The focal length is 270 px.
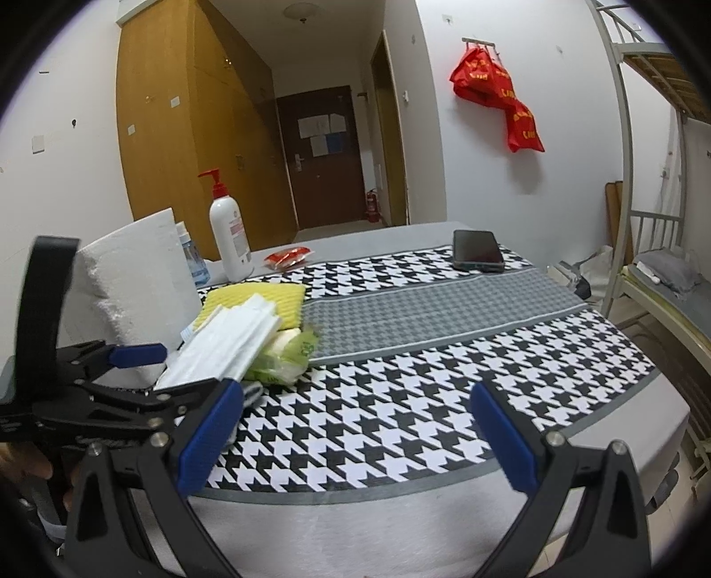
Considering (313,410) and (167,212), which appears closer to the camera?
(313,410)

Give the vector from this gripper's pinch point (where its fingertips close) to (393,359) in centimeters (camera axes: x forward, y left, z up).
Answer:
(9.9, -3.0, -1.2)

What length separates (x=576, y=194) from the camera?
3.997 feet

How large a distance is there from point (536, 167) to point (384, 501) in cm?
168.2

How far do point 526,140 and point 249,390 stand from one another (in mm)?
1536

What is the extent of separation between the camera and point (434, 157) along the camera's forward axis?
126.1 centimetres

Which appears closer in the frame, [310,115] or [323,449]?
[323,449]

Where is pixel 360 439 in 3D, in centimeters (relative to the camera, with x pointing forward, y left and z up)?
(16.3, -0.3, -9.0)

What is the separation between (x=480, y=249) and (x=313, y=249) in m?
0.305

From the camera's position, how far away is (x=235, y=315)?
21.5 centimetres

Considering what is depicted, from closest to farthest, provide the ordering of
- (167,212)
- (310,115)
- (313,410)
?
(313,410)
(167,212)
(310,115)

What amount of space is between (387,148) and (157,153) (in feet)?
6.950

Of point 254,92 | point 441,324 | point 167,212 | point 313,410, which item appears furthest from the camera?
point 254,92

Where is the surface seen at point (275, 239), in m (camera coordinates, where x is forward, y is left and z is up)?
(2.639, 0.821, 0.643)

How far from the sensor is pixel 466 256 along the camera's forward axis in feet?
1.207

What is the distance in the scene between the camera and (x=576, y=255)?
142.8 cm

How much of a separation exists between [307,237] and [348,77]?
2415 mm

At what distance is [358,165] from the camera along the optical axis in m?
3.491

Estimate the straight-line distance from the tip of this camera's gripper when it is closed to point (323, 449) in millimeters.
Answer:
70

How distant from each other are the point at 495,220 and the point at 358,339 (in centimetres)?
138.4

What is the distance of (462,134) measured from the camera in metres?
1.083

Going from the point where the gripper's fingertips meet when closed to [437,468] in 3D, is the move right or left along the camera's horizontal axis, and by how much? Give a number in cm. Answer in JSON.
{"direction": "right", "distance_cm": 4.7}

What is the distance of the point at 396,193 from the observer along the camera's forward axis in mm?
2682

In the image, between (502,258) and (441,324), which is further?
(502,258)

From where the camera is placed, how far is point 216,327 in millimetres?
209

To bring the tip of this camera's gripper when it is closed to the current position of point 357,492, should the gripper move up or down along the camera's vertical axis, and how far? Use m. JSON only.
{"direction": "down", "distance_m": 0.073}

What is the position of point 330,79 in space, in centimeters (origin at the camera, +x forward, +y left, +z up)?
(281.4, 36.0, 308.5)
